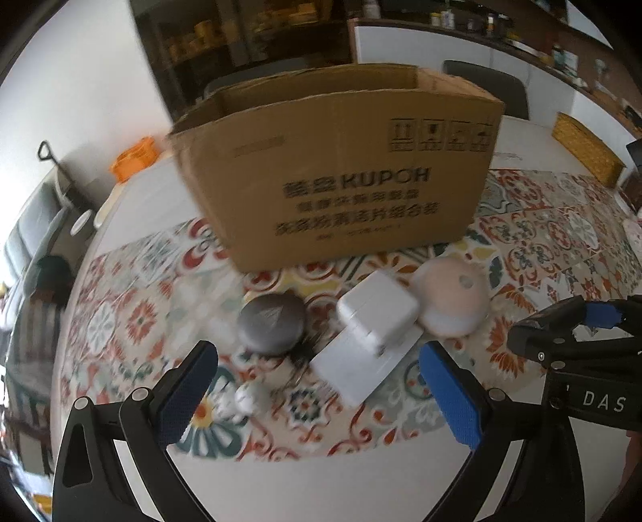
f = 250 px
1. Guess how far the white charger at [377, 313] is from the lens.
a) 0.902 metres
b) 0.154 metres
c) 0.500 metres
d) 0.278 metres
b) 0.154 metres
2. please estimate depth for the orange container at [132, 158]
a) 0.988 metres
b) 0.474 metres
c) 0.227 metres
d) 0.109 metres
a) 0.988 metres
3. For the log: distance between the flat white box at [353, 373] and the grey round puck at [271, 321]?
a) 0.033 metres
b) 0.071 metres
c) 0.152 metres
b) 0.071 metres
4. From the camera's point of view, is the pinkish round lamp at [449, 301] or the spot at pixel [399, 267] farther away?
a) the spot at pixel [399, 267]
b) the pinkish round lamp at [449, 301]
a) the spot at pixel [399, 267]
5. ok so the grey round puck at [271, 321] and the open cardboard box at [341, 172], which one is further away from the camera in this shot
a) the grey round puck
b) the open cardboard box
a) the grey round puck
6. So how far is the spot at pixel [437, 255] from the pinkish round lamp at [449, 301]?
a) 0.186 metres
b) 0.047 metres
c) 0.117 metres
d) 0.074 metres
d) 0.074 metres
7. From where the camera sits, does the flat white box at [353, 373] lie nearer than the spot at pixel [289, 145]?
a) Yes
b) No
b) No
